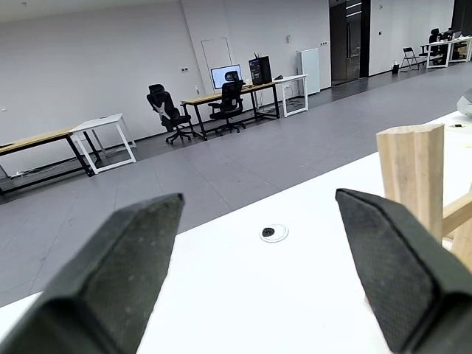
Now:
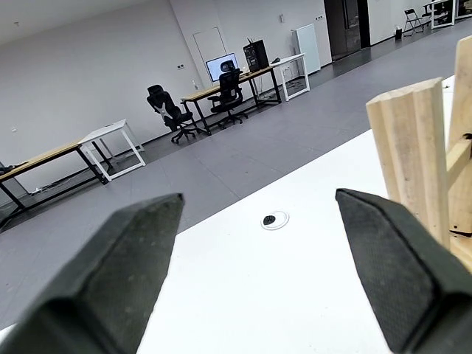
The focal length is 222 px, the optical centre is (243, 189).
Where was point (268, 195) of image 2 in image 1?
[268, 207]
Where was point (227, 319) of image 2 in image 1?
[220, 332]
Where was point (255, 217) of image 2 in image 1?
[254, 227]
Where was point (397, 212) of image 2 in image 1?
on the gripper
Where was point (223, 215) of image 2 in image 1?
[221, 222]
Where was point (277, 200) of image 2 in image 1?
[277, 214]
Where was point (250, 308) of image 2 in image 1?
[245, 322]
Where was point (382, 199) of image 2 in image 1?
on the gripper
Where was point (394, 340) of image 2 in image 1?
on the gripper
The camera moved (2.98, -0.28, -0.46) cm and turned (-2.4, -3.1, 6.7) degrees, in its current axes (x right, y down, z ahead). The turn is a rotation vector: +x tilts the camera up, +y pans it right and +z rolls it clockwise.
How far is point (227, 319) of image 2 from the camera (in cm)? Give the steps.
In image 1: (220, 332)
Lens distortion: small
With the camera's turn undone = (220, 332) rotated by (2.4, 3.1, -6.7) degrees = (248, 320)
Shift in x = 248 − 227 = 21 px
Pixels from centre = 248 − 243 = 5 px
Depth = (focal length × move right − pixels from centre × move ahead) ÷ shift = (222 × 2.98 − 5 × (-0.46)) ÷ 21 = (661.56 − (-2.3)) ÷ 21 = 663.86 ÷ 21 = 31.6 cm
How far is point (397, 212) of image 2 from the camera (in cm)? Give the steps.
In image 1: it moves with the camera, so can't triangulate
Depth by eye ≈ 6.6 cm
